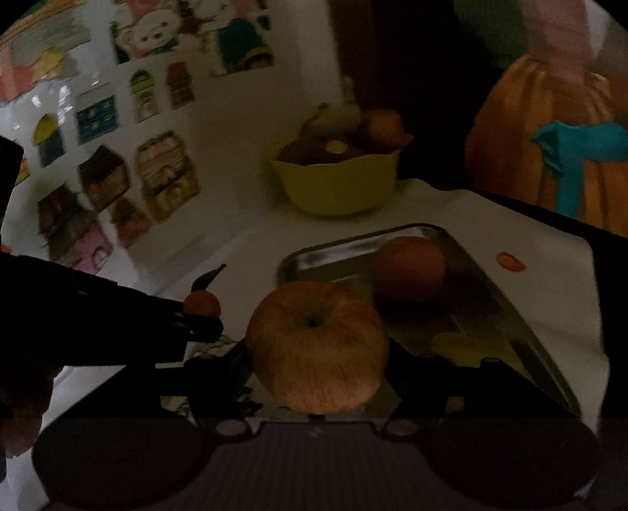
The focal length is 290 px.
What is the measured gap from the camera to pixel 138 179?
0.926 feet

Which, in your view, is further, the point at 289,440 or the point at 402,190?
the point at 402,190

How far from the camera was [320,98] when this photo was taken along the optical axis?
1.540 feet

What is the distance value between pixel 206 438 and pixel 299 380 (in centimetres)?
5.4

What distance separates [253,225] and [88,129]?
11.25 inches

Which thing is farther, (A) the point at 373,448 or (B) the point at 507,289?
(B) the point at 507,289

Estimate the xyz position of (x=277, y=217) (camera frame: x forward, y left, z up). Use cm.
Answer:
(44.7, 6.1, 8.6)

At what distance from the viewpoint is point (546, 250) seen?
0.293 m

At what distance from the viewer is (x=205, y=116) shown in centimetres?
32.8

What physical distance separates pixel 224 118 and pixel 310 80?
20.6cm

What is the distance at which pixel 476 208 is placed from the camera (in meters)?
0.383

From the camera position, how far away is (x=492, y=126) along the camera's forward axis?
19.16 inches

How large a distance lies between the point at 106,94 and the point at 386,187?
1.240 ft

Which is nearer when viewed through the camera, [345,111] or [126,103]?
[126,103]

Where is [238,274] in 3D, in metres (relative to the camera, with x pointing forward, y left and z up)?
(0.350, 0.096, -0.002)

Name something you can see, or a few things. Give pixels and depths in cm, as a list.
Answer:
- metal tray [510,315]: 21.5 cm
- apple [317,348]: 10.2 cm

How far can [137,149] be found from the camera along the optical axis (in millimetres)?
269

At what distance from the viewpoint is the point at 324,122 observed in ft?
1.234
